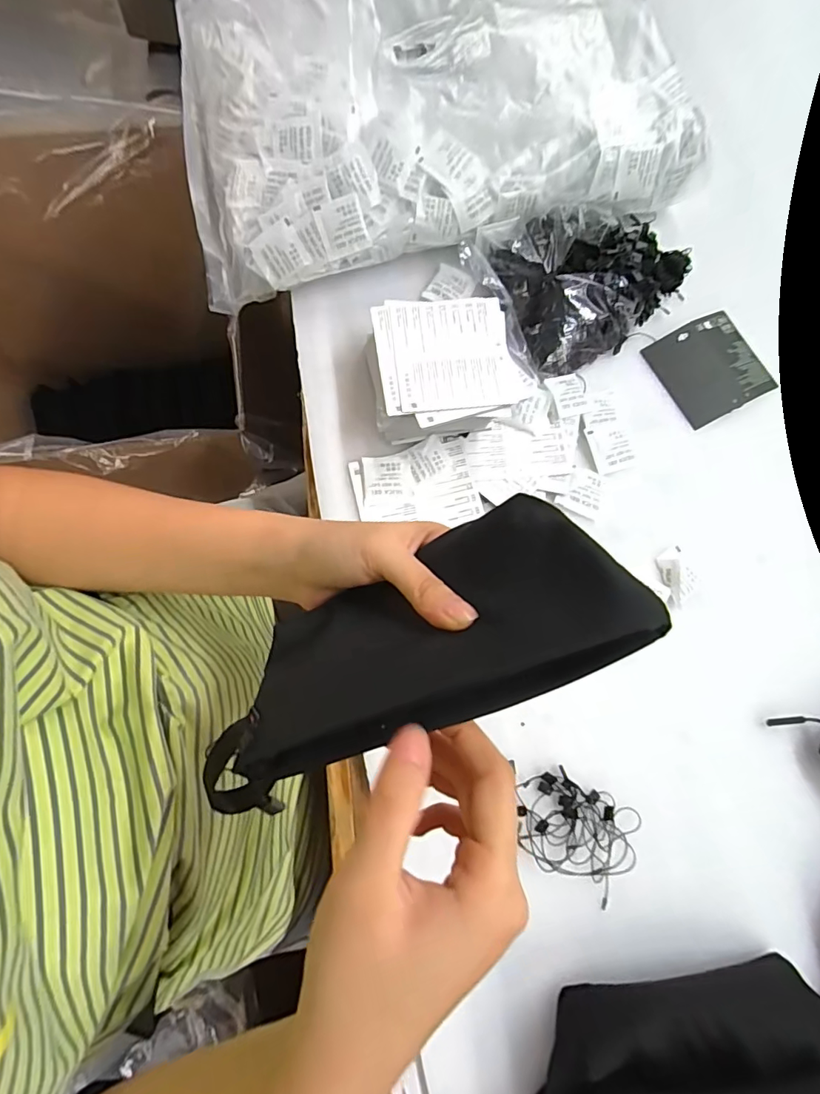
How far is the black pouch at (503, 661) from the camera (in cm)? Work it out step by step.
Opposite edges: (201, 779), (624, 567)
True size ≈ 22.0 cm
Size in pixels = √((624 - 201)² + (779 - 567)²) = 473 px
Focal length ≈ 500 px
Distance from the camera = focal length · true size / size in pixels = 500 · 22.0 / 473 = 23.3 cm
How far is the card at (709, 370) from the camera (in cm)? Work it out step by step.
Opposite edges: (678, 328), (735, 410)
True size ≈ 9.2 cm
Size in pixels = √((735 - 678)² + (410 - 328)²) = 100 px
Distance from the camera = focal length · true size / size in pixels = 500 · 9.2 / 100 = 46.0 cm
